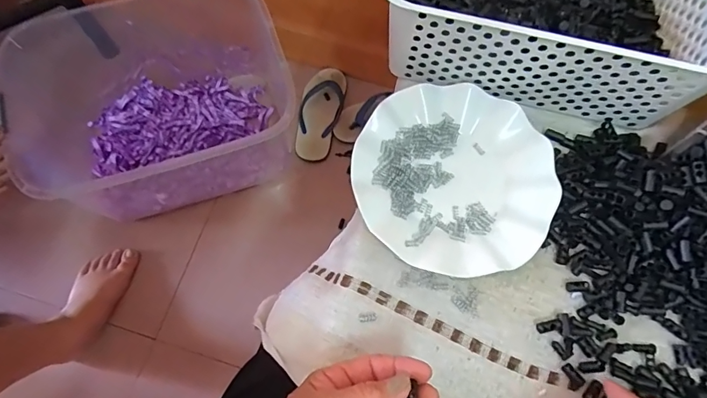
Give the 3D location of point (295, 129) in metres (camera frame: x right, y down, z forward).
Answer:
(-0.128, -0.151, 0.928)

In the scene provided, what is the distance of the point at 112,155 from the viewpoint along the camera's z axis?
0.868 meters

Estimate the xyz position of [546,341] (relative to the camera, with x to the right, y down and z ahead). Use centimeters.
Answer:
(16.4, 12.0, 35.9)

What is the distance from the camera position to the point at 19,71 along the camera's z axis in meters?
0.805

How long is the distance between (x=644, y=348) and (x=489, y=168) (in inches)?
7.84

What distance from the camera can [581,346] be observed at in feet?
1.166

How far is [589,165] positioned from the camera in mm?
392

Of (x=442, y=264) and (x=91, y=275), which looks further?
(x=91, y=275)

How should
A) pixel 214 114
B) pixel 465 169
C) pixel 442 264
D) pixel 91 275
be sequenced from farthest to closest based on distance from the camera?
1. pixel 214 114
2. pixel 91 275
3. pixel 465 169
4. pixel 442 264

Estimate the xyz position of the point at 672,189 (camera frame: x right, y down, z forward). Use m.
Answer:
(0.268, -0.008, 0.356)

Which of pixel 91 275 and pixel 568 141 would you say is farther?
pixel 91 275

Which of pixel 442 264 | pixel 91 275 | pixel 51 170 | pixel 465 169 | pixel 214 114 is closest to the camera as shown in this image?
pixel 442 264

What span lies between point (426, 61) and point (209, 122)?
2.081 ft

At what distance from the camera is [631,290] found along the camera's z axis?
0.364m

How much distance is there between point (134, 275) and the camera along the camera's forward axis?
2.708 ft

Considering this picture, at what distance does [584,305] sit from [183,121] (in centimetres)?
80.5

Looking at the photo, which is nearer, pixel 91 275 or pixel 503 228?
pixel 503 228

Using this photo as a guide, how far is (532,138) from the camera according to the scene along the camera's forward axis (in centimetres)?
40.3

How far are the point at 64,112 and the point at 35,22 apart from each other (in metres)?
0.278

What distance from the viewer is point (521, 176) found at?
0.397 meters

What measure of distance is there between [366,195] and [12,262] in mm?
854

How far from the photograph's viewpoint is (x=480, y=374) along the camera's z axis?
13.85 inches

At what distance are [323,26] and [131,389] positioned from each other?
80.8 centimetres
